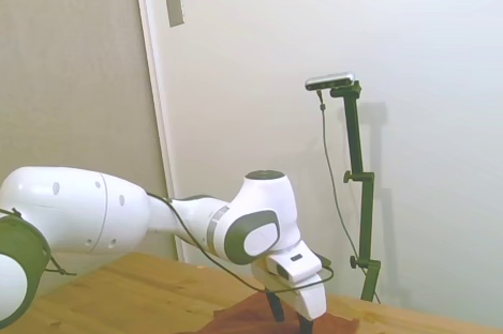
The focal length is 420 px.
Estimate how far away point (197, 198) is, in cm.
75.9
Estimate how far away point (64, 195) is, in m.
0.480
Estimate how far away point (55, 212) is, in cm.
47.4
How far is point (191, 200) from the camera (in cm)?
75.1
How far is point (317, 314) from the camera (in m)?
0.715
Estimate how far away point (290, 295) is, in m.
0.759
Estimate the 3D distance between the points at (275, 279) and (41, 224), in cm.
47.4
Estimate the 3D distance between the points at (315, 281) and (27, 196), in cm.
47.9
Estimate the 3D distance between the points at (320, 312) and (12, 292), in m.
0.508
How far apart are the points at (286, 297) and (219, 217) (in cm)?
21.9
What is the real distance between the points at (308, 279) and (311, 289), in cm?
1.7
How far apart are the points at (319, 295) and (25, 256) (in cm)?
48.8
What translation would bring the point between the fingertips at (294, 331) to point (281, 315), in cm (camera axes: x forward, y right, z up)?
2.9, -2.0, 2.5
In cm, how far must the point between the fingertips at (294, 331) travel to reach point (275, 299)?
7.3
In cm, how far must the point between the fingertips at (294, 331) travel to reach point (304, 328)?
7.6
